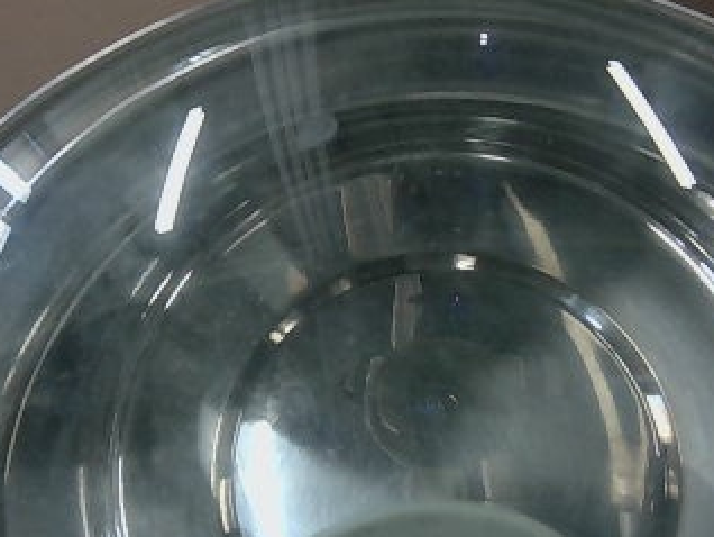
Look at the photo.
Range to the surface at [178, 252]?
Roughly 26.0 cm
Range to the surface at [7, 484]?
Roughly 24.2 cm
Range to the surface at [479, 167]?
Roughly 25.8 cm
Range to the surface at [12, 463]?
Roughly 24.2 cm
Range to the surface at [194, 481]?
Roughly 29.4 cm
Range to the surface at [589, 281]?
Roughly 28.2 cm
